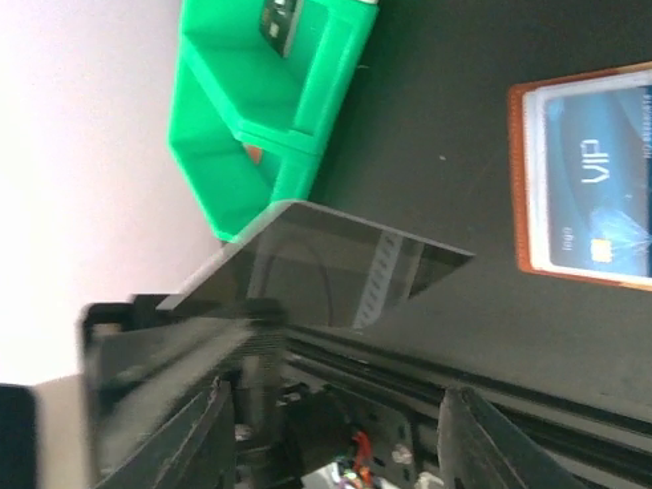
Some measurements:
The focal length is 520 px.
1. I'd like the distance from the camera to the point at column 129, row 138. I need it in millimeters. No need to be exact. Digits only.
682
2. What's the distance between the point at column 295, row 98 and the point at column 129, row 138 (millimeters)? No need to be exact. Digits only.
344
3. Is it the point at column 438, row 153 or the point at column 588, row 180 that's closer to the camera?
point at column 588, row 180
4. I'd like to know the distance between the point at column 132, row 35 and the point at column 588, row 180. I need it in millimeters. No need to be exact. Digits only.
630
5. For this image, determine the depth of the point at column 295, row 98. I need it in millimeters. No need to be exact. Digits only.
431
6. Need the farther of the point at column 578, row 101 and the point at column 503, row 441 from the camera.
point at column 578, row 101
